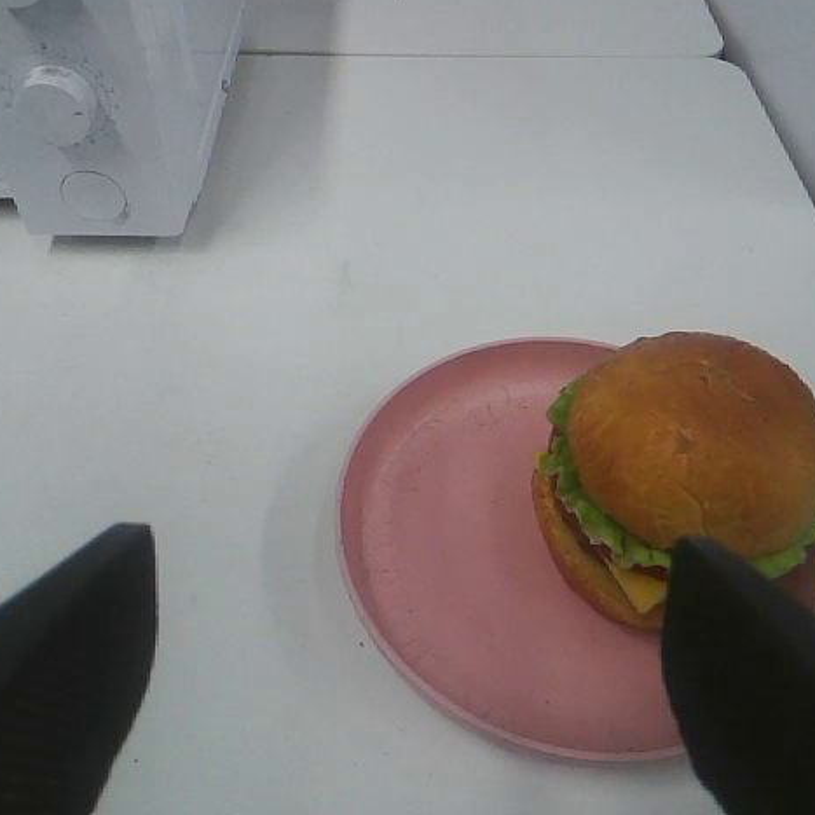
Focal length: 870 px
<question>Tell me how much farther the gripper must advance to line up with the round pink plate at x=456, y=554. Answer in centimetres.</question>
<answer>23.1 centimetres</answer>
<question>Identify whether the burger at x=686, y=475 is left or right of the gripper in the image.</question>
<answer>Right</answer>
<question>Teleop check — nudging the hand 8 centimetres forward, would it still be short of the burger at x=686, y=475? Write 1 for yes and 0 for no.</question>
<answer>1</answer>
